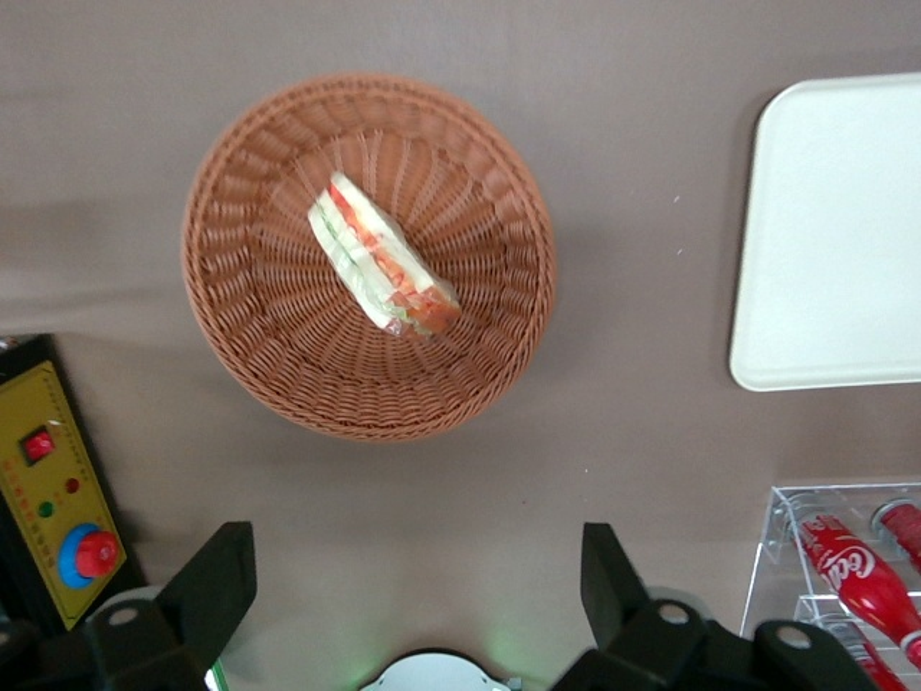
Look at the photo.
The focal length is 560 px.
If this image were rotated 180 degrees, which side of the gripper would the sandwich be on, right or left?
Right
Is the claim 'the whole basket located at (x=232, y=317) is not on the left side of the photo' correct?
No
